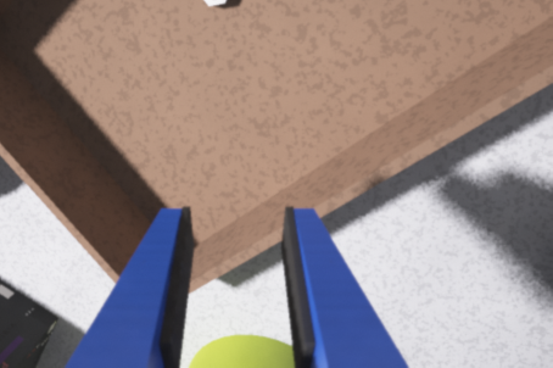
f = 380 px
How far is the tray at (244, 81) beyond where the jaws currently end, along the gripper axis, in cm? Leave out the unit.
10.2
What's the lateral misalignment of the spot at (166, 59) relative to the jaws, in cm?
left 3.6
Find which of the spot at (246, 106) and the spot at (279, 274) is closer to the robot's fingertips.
spot at (246, 106)
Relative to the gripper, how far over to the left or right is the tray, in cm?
right 0.3
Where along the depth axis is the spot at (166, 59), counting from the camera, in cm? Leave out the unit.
18.7
